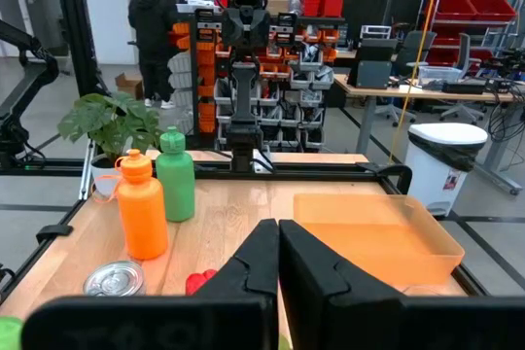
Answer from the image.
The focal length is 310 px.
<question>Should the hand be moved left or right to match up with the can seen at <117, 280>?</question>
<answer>Left.</answer>
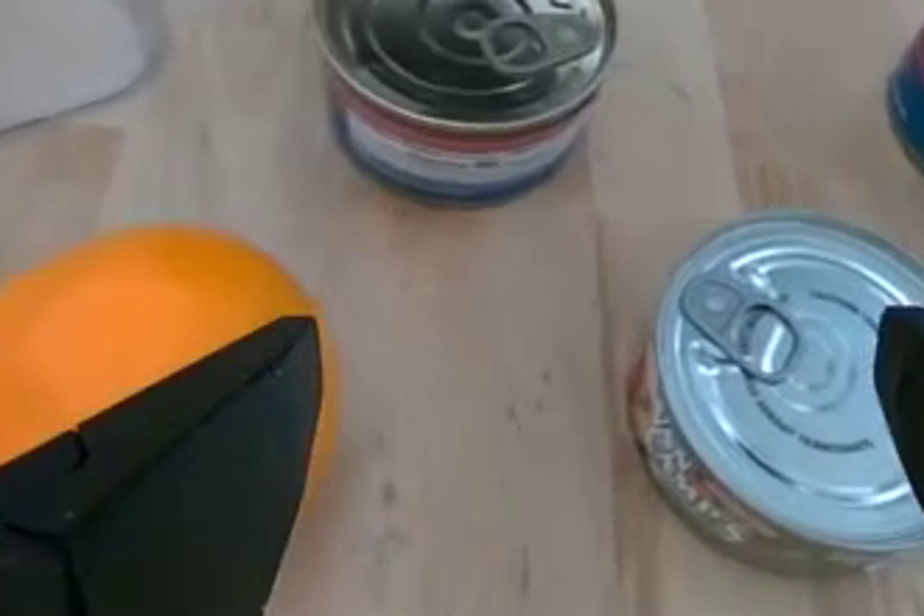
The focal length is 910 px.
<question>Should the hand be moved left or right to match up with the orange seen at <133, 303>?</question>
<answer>Left.</answer>
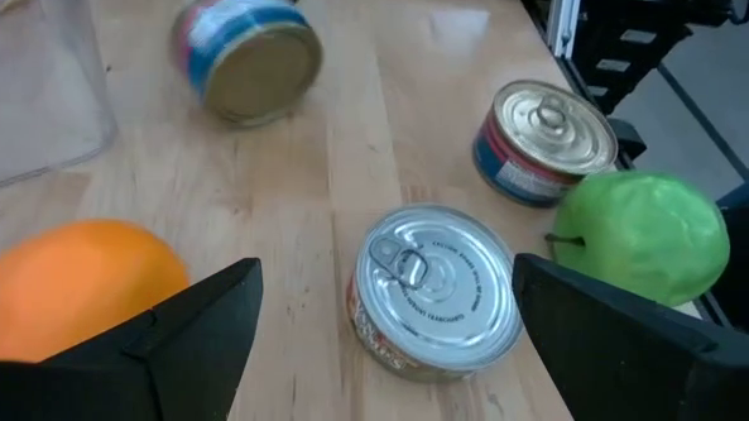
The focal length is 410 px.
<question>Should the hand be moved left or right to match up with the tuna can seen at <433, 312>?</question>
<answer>Right.</answer>
